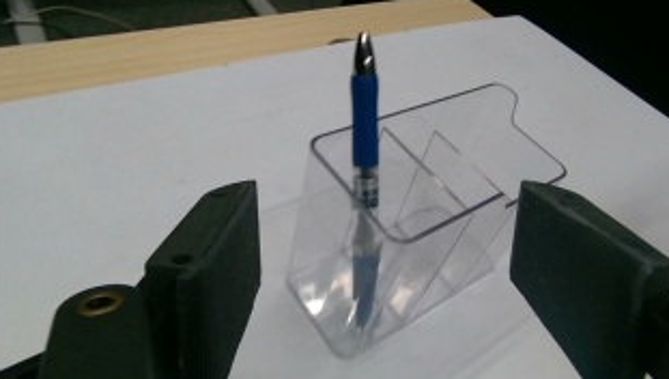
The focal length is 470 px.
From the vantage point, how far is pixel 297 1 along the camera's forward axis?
187.6 cm

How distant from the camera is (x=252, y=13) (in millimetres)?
1720

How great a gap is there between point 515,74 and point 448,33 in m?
0.087

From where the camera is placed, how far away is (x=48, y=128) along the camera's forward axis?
31.2cm

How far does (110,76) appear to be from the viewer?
386mm

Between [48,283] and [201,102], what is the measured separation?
167mm

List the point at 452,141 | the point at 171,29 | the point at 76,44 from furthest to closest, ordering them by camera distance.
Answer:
the point at 171,29
the point at 76,44
the point at 452,141

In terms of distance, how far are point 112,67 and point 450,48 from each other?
1.045 feet

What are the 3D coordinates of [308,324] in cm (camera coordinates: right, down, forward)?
(-1.4, 7.3, 24.9)

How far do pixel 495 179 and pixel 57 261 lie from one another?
23.9 cm

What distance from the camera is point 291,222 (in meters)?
0.294

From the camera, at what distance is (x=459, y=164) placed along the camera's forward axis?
0.846 ft

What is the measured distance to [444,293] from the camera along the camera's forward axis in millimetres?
262

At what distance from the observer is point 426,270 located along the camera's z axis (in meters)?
0.203

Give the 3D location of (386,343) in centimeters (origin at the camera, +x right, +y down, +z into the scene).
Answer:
(2.8, 8.4, 24.9)

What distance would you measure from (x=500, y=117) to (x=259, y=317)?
0.558 feet

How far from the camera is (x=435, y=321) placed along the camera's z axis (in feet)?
0.862

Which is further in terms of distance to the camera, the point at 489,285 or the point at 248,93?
the point at 248,93

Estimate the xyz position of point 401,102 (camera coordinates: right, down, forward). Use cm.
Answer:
(5.8, -7.5, 40.4)

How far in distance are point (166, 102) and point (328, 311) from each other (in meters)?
0.206

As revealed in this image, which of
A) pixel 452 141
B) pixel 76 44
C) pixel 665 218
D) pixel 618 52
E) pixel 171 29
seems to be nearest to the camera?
pixel 452 141

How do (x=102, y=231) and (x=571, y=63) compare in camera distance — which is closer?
(x=102, y=231)

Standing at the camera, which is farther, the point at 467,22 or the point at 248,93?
the point at 467,22
